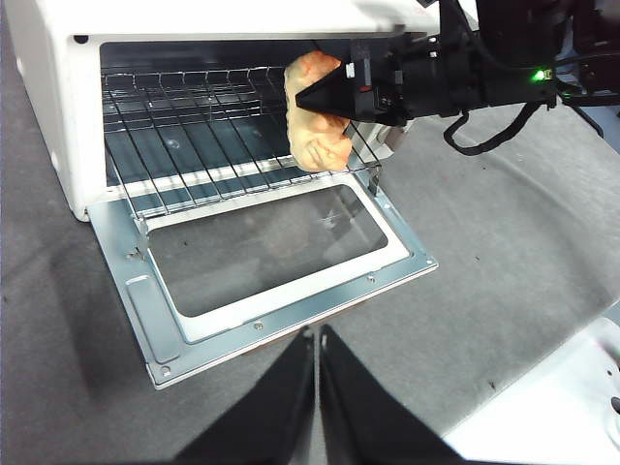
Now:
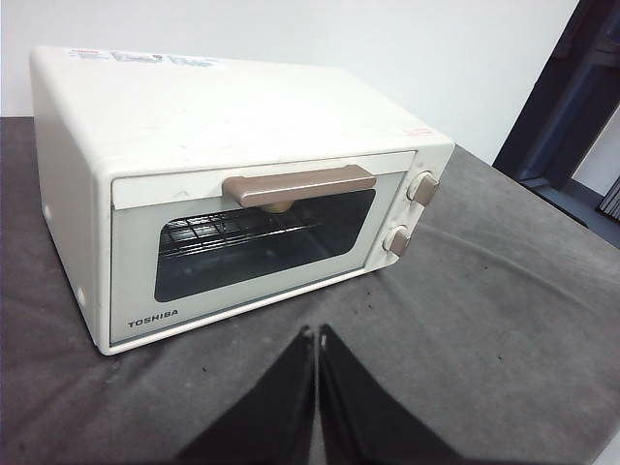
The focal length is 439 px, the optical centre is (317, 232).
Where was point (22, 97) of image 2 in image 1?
out of view
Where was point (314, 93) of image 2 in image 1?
out of view
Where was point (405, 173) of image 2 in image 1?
hidden
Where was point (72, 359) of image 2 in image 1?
[51, 223]
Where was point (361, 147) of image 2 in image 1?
[361, 21]
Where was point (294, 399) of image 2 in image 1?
on the gripper
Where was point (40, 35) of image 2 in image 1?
out of view
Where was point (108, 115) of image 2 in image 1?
out of view
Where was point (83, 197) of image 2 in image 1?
[43, 54]
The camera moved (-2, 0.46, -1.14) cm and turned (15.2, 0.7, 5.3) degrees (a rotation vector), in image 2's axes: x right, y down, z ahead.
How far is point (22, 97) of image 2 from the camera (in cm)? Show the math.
In image 1: out of view, so can't triangulate
Depth by eye ≈ 64.0 cm
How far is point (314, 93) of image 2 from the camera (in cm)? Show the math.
In image 1: out of view, so can't triangulate
Depth by eye ≈ 46.6 cm
